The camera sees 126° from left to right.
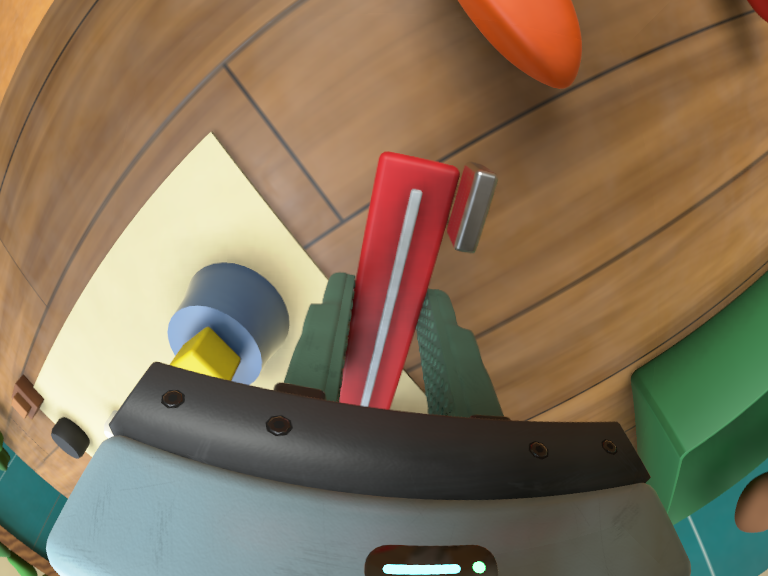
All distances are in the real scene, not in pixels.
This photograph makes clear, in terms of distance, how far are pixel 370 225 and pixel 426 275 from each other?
0.03m

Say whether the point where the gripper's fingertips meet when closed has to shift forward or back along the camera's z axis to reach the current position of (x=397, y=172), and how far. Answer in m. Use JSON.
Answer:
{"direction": "back", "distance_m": 0.035}

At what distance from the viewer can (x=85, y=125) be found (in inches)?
6.97

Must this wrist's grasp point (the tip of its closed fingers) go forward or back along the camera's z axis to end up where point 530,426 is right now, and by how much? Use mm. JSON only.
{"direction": "back", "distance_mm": 86}

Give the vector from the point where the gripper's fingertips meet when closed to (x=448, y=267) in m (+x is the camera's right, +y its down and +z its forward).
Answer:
(0.043, -0.020, 0.082)

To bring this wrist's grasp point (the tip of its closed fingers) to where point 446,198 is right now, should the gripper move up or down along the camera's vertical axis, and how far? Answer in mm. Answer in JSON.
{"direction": "up", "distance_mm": 38}

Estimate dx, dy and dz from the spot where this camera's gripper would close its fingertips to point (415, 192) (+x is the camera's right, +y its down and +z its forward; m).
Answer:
(0.010, -0.038, -0.037)

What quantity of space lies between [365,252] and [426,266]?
0.02 m

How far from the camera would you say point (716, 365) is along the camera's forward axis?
217 mm

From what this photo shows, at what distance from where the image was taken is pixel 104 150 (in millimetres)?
189

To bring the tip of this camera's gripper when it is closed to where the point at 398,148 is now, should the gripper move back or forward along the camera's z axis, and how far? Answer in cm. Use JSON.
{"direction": "forward", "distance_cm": 4.4}

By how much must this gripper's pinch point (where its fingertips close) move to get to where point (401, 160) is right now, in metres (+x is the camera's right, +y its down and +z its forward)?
(0.005, -0.050, -0.037)

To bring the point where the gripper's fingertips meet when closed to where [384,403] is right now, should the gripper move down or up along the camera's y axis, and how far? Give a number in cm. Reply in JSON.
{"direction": "down", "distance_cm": 5.4}

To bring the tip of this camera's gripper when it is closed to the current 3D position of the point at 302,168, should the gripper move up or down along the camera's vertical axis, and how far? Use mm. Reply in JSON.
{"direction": "up", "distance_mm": 79}

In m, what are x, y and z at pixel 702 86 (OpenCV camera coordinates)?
(0.241, -0.152, 0.153)

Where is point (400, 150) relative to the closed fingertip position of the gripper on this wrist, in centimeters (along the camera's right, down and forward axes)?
(0.9, -8.7, 4.4)

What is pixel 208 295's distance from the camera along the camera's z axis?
20.5cm

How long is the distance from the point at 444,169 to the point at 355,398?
0.12 metres

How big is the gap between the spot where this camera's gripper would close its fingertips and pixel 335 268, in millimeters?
92

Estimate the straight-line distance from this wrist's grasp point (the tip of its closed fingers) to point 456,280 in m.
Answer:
0.10
